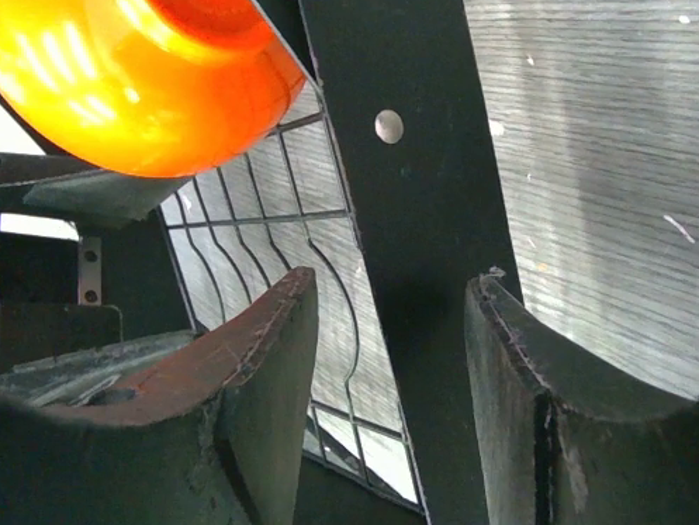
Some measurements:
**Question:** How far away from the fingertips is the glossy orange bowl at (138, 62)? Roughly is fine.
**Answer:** About 9cm from the glossy orange bowl at (138, 62).

